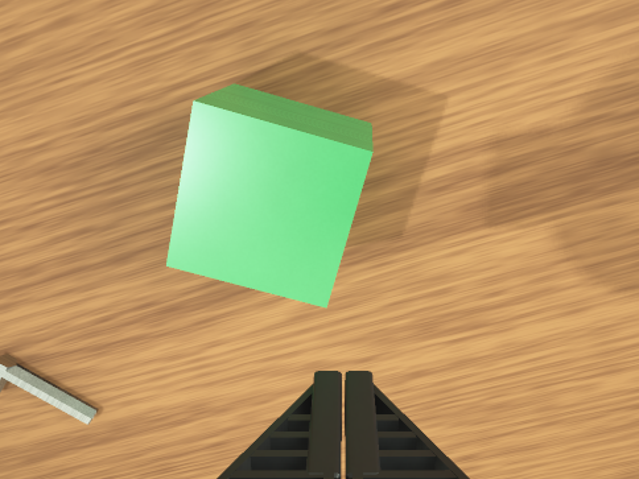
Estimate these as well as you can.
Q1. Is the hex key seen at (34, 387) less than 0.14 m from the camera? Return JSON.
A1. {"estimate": false}

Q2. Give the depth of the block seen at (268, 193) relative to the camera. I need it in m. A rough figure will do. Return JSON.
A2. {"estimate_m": 0.16}

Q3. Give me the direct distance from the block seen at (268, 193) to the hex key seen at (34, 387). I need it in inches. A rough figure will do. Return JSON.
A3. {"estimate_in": 6}

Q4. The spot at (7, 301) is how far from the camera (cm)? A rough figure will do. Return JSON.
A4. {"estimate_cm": 24}

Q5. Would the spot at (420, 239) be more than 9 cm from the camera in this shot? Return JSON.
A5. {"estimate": true}

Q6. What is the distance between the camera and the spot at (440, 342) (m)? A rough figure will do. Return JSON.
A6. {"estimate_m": 0.23}

